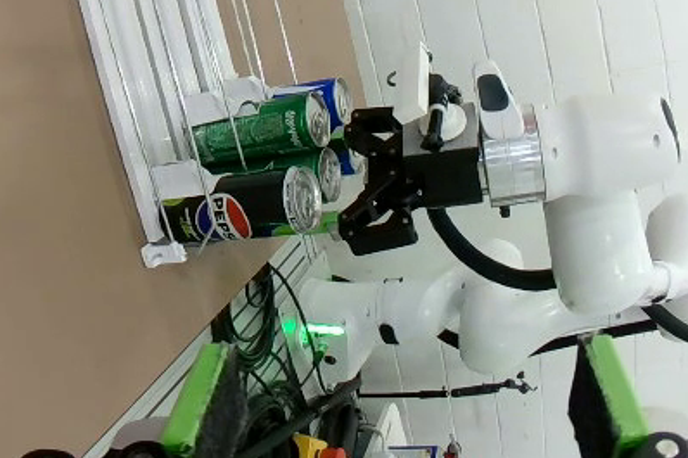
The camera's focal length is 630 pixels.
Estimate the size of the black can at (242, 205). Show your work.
True size ≈ 13.4 cm
Edge pixels: (165, 214), (319, 198)
Size in the image = √((319 - 165)² + (214 - 198)²) = 155 px
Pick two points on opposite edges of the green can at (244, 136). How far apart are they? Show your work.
True size ≈ 12.9 cm
Edge pixels: (198, 149), (328, 114)
Size in the image = √((328 - 198)² + (149 - 114)²) = 135 px
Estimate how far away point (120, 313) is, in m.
0.487
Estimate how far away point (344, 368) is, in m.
1.067
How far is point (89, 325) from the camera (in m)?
0.454
